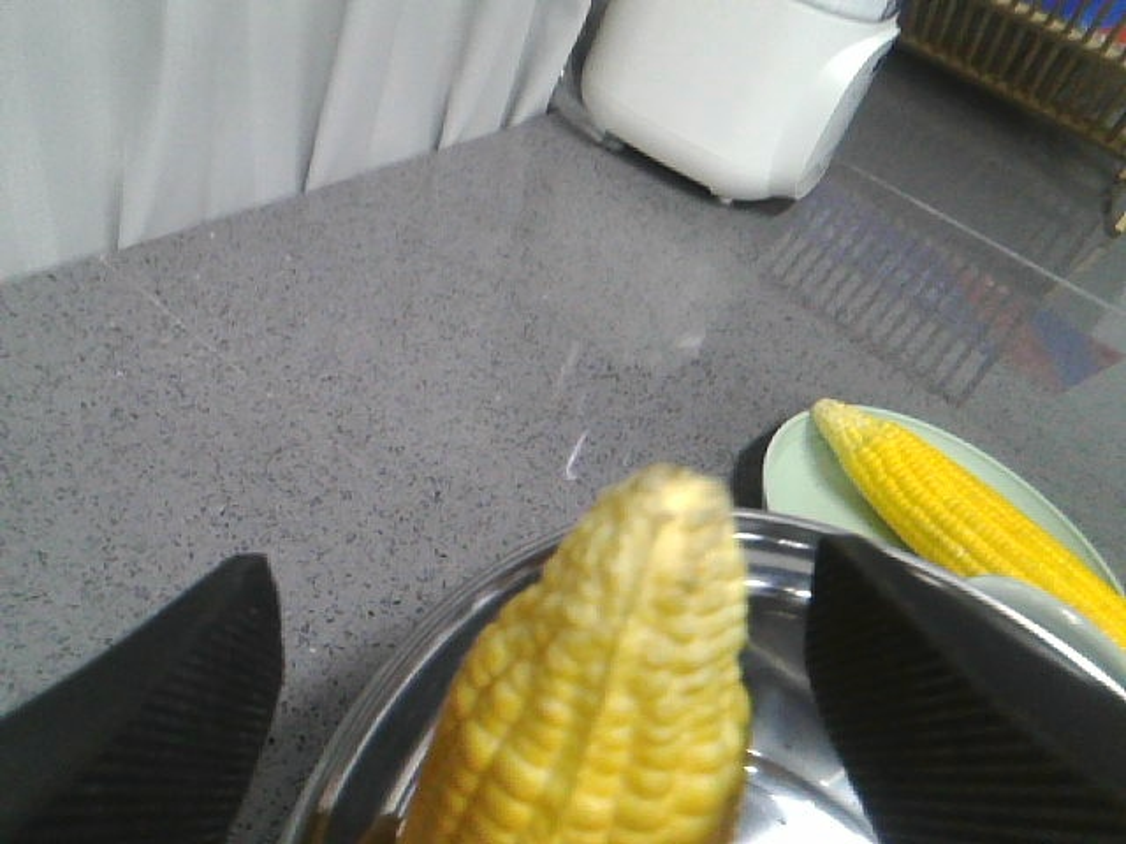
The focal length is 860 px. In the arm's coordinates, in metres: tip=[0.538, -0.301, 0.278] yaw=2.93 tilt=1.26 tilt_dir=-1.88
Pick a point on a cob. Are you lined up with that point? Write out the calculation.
Cob: pixel (595, 716)
Spot straight below the gripper: (541, 611)
Error right in the picture ≈ 0.002 m
Error up in the picture ≈ -0.021 m
Picture right, in the arm's axes = (cos(yaw), sin(yaw)) = (cos(2.93), sin(2.93)) = (-0.978, 0.210)
Picture up, in the arm's axes = (-sin(yaw), cos(yaw)) = (-0.210, -0.978)
Move = error right · picture right + error up · picture up = 0.002 · (-0.978, 0.210) + (-0.021) · (-0.210, -0.978) = (0.002, 0.021) m
Goal = tip + move = (0.538, -0.301) + (0.002, 0.021) = (0.540, -0.280) m
Distance to move = √(0.002² + 0.021²) = 0.021 m
Lined up (within 0.02 m)? 0.021 ≥ 0.02, so no
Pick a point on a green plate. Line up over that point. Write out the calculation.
Green plate: pixel (806, 484)
Spot straight below the gripper: (541, 611)
Error right in the picture ≈ 0.211 m
Error up in the picture ≈ 0.249 m
Picture right, in the arm's axes = (cos(yaw), sin(yaw)) = (cos(2.93), sin(2.93)) = (-0.978, 0.210)
Picture up, in the arm's axes = (-sin(yaw), cos(yaw)) = (-0.210, -0.978)
Move = error right · picture right + error up · picture up = 0.211 · (-0.978, 0.210) + 0.249 · (-0.210, -0.978) = (-0.259, -0.199) m
Goal = tip + move = (0.538, -0.301) + (-0.259, -0.199) = (0.279, -0.500) m
Distance to move = √((-0.259)² + (-0.199)²) = 0.327 m
Already lined up (within 0.02 m)? 0.327 ≥ 0.02, so no
